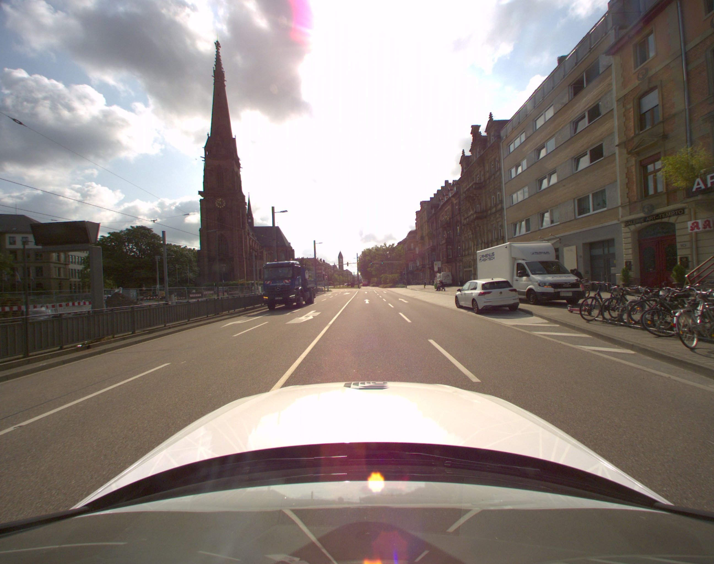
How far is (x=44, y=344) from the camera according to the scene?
21.7 ft

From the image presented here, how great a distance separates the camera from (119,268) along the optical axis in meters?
63.6

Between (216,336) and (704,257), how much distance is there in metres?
22.0

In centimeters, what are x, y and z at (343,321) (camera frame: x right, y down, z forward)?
(-74, 162, 1060)

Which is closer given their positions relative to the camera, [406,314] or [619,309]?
[619,309]

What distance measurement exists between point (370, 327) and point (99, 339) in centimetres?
841

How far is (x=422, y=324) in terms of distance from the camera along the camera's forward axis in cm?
930

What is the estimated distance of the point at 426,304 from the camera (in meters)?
17.1

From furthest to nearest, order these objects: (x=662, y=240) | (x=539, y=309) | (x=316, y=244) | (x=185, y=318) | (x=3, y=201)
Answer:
(x=316, y=244) → (x=662, y=240) → (x=185, y=318) → (x=539, y=309) → (x=3, y=201)

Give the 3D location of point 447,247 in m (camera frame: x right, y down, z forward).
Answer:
(15.78, -6.06, 49.19)

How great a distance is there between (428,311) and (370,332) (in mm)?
6061

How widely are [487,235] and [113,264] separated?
81.6m

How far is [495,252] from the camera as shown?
51.8 ft

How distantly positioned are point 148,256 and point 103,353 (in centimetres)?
7920

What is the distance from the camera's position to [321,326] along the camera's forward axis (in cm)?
972

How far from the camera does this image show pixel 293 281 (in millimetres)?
19398

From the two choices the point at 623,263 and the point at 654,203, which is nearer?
the point at 654,203

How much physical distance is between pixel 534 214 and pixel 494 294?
728 inches

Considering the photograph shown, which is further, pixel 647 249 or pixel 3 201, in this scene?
pixel 647 249

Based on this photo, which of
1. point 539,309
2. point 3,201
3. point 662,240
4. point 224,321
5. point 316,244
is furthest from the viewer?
point 316,244

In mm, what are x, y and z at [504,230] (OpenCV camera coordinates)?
(16471, -5710, 30815)

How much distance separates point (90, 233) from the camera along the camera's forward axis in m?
9.21

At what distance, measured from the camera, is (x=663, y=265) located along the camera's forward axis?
570 inches
